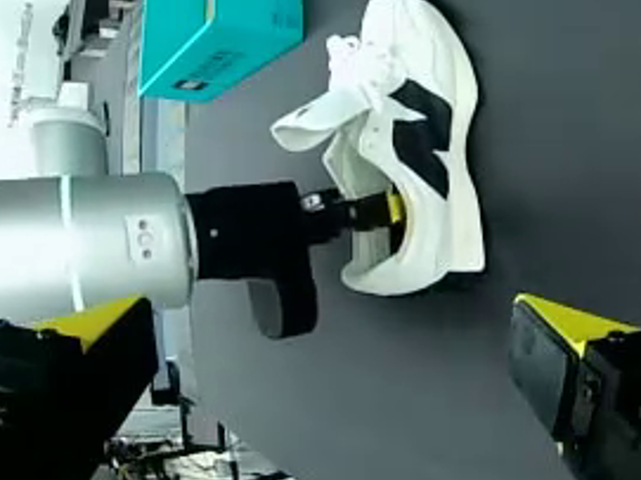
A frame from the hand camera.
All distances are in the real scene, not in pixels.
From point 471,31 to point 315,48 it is 26.2 centimeters.
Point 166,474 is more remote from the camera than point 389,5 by 394.4 centimeters.
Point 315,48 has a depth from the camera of 62.1 centimeters.
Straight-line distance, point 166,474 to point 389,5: 497.0 centimeters.
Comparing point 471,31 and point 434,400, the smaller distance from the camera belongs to point 471,31.
